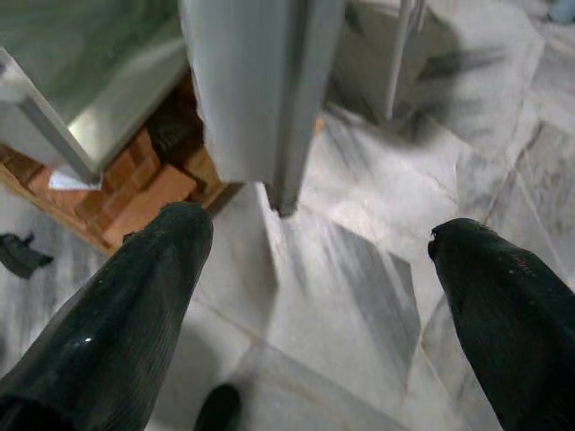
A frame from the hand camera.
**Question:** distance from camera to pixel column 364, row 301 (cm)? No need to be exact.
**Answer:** Approximately 77 centimetres

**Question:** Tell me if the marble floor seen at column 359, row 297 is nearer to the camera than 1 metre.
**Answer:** Yes

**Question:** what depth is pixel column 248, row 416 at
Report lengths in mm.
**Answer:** Approximately 667 millimetres

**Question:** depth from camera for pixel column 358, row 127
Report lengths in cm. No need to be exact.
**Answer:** Approximately 93 centimetres

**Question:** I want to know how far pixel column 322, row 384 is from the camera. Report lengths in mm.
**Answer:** Approximately 698 millimetres

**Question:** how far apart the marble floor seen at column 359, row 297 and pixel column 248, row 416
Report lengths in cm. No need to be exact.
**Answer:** Approximately 31 centimetres

